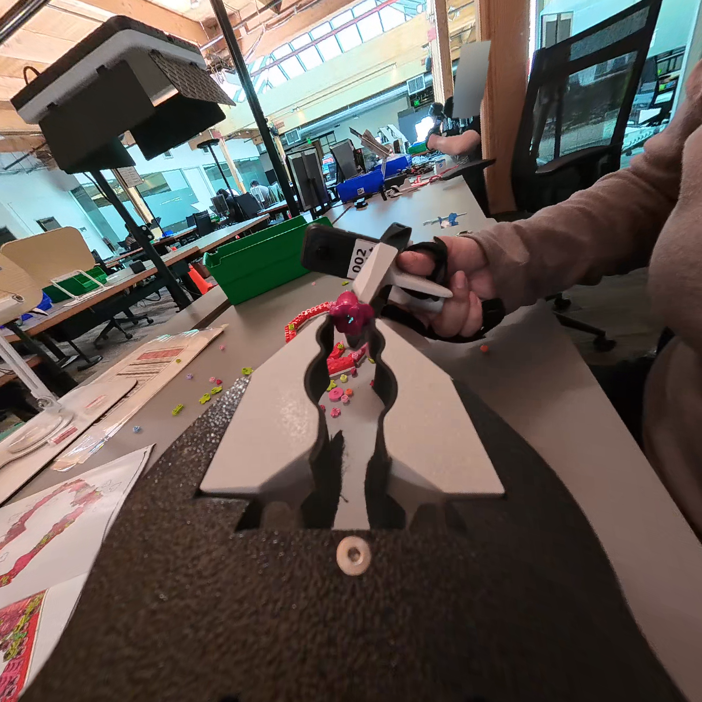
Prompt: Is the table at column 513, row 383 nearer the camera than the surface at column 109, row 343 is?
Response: Yes

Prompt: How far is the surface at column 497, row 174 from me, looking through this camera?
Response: About 57.6 inches

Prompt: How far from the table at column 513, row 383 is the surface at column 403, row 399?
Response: About 7.7 inches

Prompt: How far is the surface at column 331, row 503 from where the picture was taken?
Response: About 8.1 inches

